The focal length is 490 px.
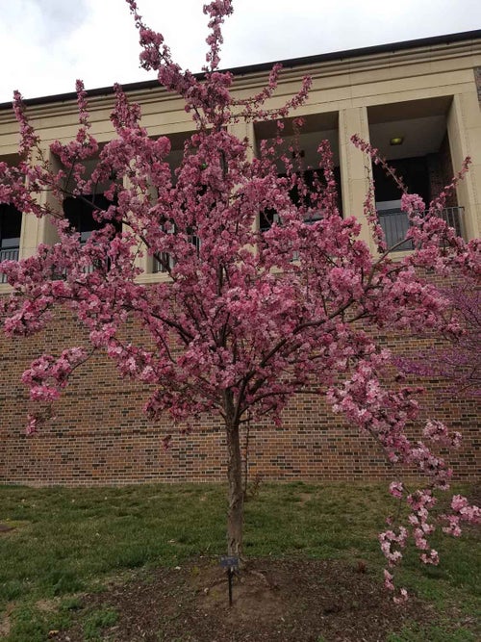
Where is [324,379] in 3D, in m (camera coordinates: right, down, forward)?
(0.75, 0.53, 4.39)

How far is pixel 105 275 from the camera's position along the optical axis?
4344 millimetres

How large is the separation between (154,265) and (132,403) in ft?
11.4

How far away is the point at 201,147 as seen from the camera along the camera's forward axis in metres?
4.66

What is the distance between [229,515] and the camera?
14.6 feet

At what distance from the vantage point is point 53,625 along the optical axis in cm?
381

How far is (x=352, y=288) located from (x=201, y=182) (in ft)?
6.22

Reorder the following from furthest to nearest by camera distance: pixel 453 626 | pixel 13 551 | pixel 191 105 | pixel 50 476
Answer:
pixel 50 476
pixel 13 551
pixel 191 105
pixel 453 626

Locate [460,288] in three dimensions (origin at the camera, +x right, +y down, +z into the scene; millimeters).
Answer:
(3389, -504, 7543)

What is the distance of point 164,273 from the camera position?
35.8ft

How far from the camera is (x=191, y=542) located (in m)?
5.78

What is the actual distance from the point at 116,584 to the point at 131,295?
8.98 feet

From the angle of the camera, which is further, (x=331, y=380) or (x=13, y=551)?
(x=13, y=551)

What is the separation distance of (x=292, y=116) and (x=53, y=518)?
979 centimetres

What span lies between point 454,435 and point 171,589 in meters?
2.76

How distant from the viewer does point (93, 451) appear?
10023 mm

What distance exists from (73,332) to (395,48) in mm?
9923

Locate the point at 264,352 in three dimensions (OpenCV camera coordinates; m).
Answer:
(0.21, 0.28, 4.29)

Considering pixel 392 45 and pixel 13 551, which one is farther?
pixel 392 45

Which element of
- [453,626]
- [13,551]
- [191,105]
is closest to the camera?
[453,626]

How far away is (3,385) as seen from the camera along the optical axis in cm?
1073

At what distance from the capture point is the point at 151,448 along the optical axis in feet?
32.3

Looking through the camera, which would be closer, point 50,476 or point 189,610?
point 189,610
